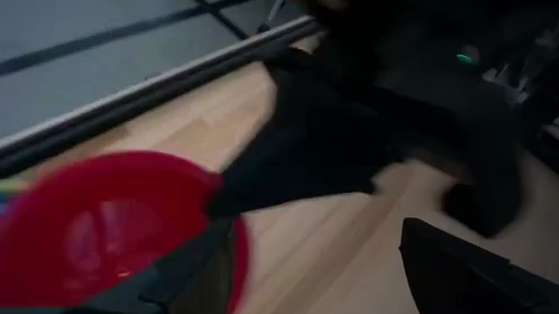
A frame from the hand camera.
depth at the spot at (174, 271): 7 centimetres
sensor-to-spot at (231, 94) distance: 48 centimetres
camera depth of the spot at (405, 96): 11 centimetres
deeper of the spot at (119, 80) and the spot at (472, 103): the spot at (119, 80)
